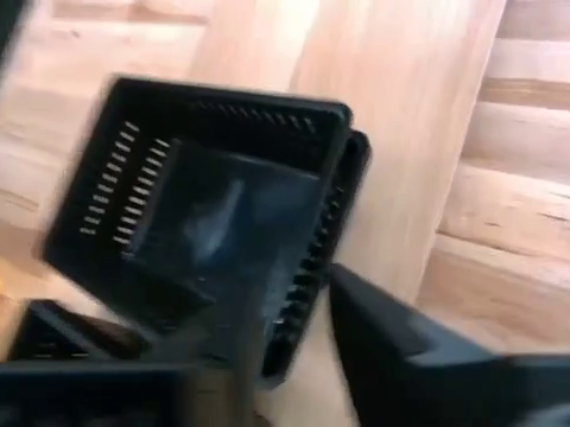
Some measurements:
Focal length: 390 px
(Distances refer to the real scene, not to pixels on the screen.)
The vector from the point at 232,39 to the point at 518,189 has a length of 21.8 cm.
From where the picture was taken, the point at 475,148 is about 25.0 cm away.
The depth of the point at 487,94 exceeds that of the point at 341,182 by 5.5 cm.
